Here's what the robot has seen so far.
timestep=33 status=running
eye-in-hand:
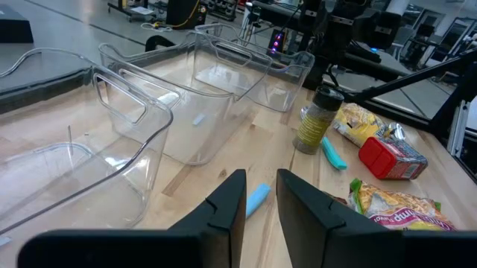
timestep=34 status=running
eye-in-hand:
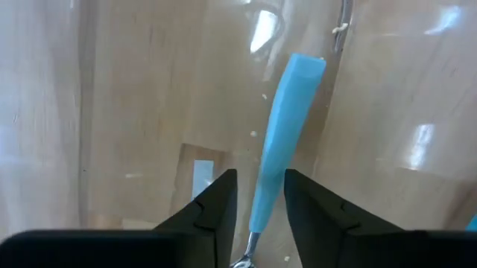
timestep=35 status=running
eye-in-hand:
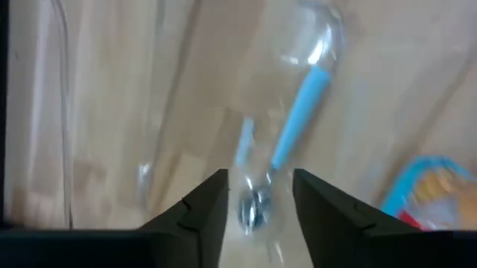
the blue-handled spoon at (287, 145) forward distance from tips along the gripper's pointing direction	10.4 cm
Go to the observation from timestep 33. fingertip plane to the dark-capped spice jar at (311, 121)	26.6 cm
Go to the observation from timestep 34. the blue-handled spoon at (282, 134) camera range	10.6 cm
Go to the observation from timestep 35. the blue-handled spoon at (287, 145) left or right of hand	Right
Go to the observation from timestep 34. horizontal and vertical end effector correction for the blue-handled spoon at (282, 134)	Right 0.8 cm; up 2.0 cm
